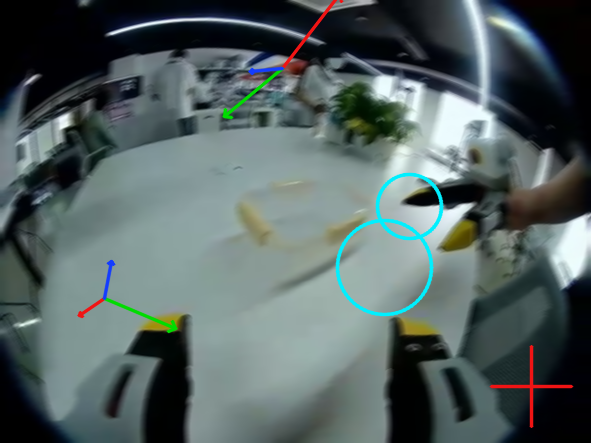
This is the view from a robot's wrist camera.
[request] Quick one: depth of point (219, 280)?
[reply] around 217 mm
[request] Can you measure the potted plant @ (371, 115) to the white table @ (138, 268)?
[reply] around 843 mm
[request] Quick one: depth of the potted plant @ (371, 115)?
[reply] around 638 mm
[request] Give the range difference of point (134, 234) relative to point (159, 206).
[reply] around -73 mm
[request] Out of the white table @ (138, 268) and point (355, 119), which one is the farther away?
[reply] point (355, 119)
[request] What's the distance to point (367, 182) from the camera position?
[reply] around 541 mm
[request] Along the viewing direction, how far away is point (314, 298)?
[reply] around 215 mm
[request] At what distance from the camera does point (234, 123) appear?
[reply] around 2876 mm
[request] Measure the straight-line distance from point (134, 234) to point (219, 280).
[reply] around 187 mm
